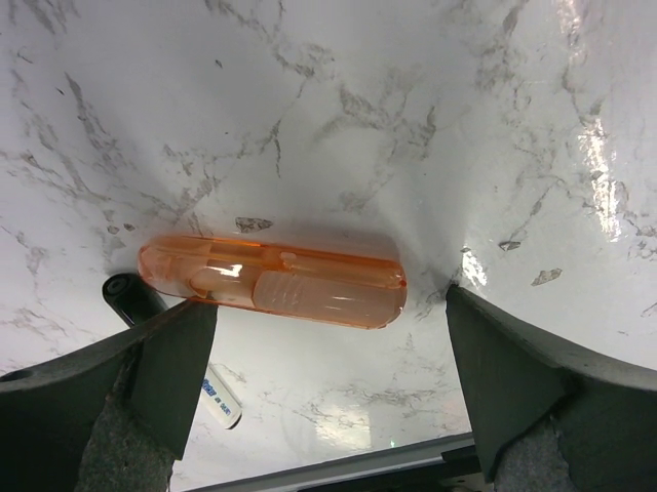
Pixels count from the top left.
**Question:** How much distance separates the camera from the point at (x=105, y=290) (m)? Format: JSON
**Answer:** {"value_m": 0.13}

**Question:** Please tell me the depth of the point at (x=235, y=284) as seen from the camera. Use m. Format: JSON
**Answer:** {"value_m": 0.12}

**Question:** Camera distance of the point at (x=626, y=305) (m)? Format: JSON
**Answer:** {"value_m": 0.16}

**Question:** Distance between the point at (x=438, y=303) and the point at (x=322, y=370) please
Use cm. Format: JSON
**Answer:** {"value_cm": 7}

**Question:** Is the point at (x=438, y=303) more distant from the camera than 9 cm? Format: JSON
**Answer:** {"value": true}

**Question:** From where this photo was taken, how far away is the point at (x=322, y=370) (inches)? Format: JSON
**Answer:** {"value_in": 8}

